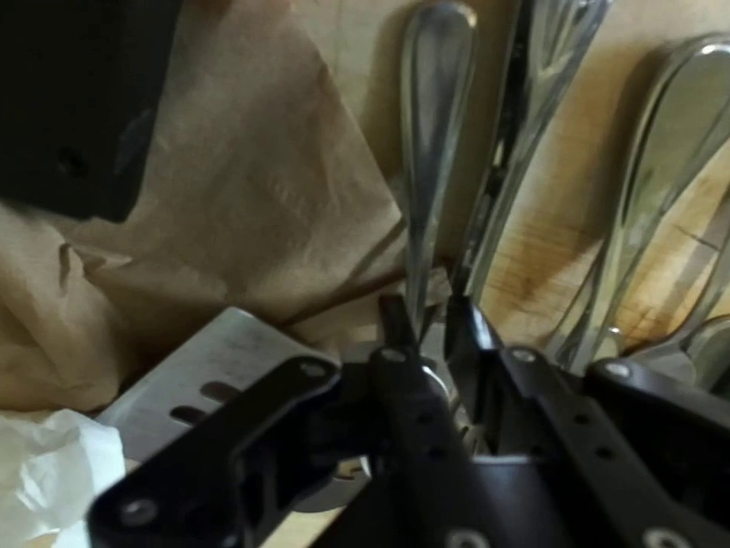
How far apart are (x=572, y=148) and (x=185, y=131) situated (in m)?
0.11

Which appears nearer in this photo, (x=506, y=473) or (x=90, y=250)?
(x=506, y=473)

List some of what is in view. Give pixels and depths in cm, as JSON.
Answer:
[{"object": "slotted metal turner", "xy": [205, 373], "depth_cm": 18.2}, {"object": "metal utensil handle", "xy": [436, 92], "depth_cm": 14.6}]

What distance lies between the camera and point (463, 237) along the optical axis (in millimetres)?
175

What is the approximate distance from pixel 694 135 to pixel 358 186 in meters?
0.09

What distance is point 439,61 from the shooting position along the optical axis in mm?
142

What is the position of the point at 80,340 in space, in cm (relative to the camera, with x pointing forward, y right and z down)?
(16.7, -8.8, 2.1)

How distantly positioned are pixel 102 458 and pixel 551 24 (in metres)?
0.19

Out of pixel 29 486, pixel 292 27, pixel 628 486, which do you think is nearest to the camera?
pixel 628 486

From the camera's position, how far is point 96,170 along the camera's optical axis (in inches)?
4.15

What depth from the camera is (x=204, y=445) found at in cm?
9.4

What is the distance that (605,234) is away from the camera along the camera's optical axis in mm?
181

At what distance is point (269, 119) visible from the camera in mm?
148

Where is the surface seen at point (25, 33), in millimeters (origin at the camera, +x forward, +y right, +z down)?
(90, -57, -41)

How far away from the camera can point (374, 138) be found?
15.7 cm

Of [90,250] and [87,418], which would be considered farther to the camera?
[87,418]

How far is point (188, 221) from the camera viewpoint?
0.535ft
